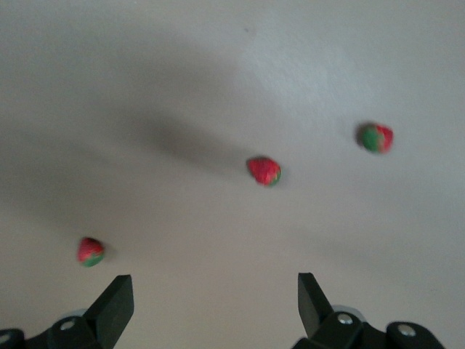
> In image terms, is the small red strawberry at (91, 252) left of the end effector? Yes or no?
Yes.
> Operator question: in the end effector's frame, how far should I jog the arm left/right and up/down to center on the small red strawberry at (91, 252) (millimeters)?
169 left and 60 down
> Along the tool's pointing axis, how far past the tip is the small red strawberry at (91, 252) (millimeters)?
186
